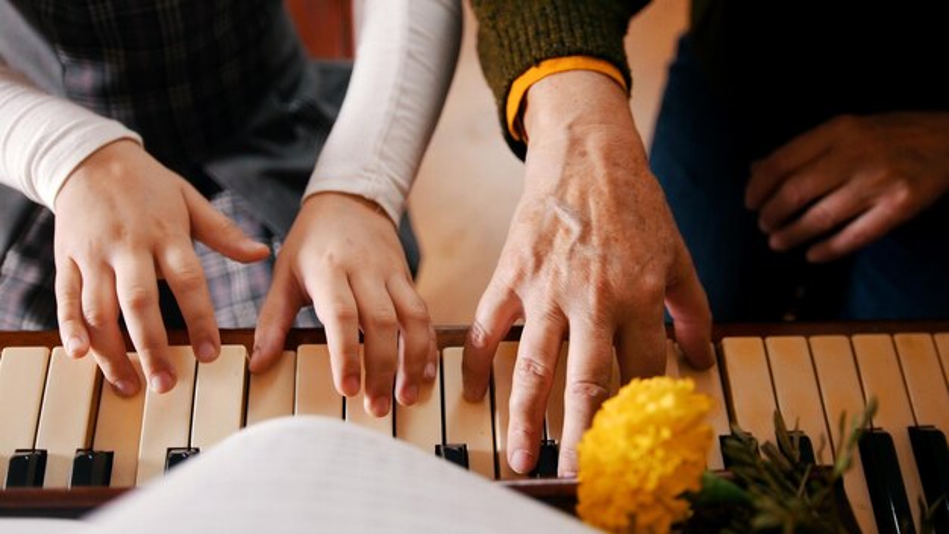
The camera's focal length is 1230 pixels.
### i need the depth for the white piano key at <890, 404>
0.624 metres.

